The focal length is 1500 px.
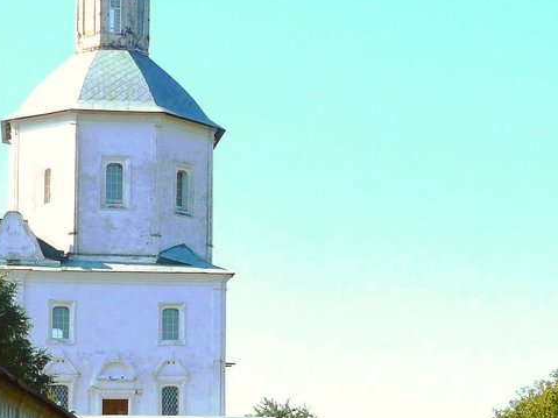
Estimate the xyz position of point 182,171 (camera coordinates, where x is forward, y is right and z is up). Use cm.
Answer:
(5892, -380, 146)

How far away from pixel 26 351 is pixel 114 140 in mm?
12393

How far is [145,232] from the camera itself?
188ft

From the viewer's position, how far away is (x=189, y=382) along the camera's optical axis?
184 feet

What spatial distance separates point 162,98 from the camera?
2292 inches

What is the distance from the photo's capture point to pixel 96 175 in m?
57.3

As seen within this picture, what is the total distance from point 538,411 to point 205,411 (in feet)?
74.5

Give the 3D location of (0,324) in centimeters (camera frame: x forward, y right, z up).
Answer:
(4610, -863, -357)

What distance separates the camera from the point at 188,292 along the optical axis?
5645 cm

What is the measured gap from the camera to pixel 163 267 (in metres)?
56.2

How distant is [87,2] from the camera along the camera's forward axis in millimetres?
60055

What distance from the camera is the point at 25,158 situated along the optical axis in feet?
192

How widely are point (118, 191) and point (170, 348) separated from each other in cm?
647

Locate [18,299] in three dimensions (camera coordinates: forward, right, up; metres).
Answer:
(54.84, -9.61, -3.34)

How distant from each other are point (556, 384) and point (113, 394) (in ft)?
74.8

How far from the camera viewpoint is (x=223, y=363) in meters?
56.1

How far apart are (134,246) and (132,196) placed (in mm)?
1934

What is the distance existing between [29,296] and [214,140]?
10.6 meters
